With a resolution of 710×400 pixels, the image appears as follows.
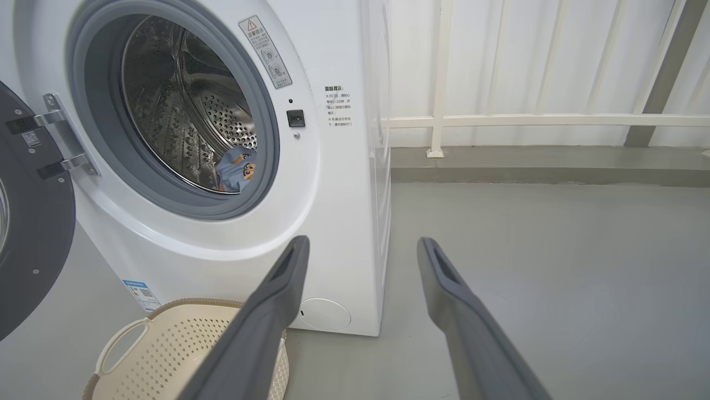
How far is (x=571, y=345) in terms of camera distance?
1.665 ft

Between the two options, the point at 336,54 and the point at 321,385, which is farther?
the point at 321,385

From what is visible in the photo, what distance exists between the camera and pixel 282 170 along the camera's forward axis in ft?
1.299

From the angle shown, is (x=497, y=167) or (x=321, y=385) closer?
(x=321, y=385)

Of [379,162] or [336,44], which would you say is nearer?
[336,44]

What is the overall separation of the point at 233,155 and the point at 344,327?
0.413 meters

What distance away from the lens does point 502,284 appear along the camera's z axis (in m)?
0.655

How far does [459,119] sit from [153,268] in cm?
105.6

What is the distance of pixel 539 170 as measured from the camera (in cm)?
106.2

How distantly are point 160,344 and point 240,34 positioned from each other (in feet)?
1.802

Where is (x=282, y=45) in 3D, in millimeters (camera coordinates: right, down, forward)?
(-81, -174, 306)

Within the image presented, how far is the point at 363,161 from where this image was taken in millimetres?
349

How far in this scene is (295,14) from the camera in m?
0.278

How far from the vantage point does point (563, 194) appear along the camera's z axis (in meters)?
1.002

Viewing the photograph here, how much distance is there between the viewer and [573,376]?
1.504ft

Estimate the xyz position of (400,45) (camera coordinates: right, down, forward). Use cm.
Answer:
(16.6, -55.3, 97.4)

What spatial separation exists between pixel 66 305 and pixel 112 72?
70.0 cm

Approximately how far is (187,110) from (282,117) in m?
0.447

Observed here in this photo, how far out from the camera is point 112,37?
1.145 ft

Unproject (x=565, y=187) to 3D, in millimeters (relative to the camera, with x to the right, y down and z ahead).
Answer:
(826, -49, 1054)

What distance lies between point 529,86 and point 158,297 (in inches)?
52.42

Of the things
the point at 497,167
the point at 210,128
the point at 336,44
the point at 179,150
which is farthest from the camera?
the point at 497,167

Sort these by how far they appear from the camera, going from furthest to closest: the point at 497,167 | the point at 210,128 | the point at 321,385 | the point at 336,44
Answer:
the point at 497,167 → the point at 210,128 → the point at 321,385 → the point at 336,44
